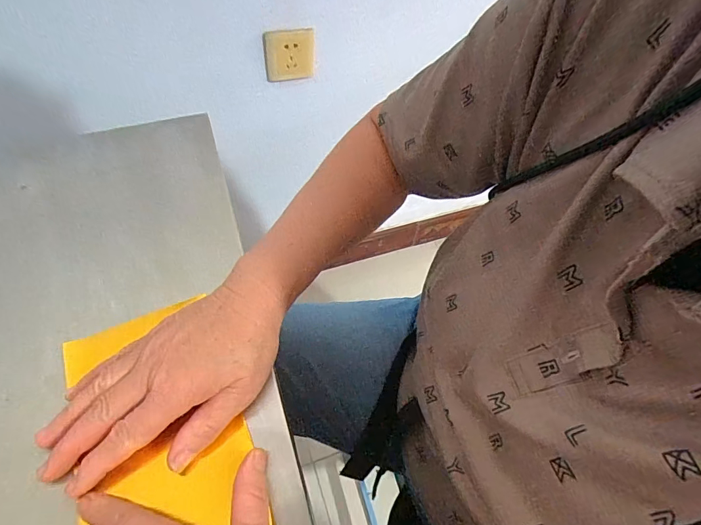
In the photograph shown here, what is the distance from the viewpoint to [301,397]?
0.462 meters

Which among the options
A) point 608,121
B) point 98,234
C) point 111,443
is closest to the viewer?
point 608,121

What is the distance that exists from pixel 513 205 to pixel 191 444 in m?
0.255

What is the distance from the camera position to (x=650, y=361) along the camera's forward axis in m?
0.172

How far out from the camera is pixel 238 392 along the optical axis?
267 mm

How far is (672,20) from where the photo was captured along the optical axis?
6.75 inches

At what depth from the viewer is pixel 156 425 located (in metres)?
0.254

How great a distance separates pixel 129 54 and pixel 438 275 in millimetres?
613

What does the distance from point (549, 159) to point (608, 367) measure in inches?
4.57

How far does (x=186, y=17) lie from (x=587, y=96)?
0.554m

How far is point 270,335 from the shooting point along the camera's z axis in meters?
0.283

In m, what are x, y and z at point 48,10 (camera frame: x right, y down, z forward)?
(-0.373, -0.311, 0.495)

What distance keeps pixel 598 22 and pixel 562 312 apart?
5.64 inches

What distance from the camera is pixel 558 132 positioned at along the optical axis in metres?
0.218

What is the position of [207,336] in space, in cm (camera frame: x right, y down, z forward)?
(-9.7, 5.0, 27.1)

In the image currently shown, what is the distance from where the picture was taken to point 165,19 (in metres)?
0.554

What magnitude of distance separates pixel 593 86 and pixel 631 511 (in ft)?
0.665

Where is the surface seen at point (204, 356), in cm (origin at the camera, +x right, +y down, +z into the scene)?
(-9.6, 6.2, 26.4)

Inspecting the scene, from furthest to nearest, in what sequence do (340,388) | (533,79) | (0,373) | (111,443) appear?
(340,388) > (0,373) > (111,443) > (533,79)

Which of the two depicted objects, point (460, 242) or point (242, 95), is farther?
point (242, 95)

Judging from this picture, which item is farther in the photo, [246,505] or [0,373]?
[0,373]

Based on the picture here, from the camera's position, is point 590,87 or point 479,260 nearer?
point 590,87

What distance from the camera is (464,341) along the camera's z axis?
0.269 metres
